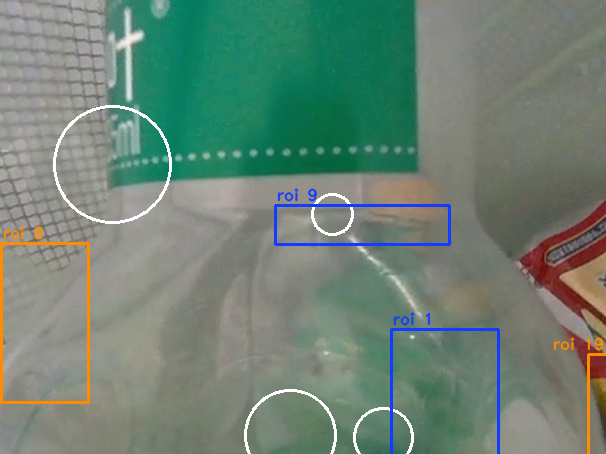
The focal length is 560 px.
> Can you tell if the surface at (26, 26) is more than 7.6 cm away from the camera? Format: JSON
{"value": true}
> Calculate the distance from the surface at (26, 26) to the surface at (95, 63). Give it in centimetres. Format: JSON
{"value_cm": 1.6}
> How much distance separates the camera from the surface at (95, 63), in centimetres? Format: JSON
{"value_cm": 12.9}
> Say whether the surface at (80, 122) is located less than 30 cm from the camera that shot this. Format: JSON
{"value": true}
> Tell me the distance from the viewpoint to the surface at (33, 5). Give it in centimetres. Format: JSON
{"value_cm": 11.7}
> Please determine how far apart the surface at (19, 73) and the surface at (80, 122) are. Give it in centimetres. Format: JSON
{"value_cm": 1.7}
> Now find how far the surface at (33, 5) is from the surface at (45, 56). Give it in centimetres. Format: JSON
{"value_cm": 1.0}
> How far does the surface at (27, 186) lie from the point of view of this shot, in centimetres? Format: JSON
{"value_cm": 12.8}
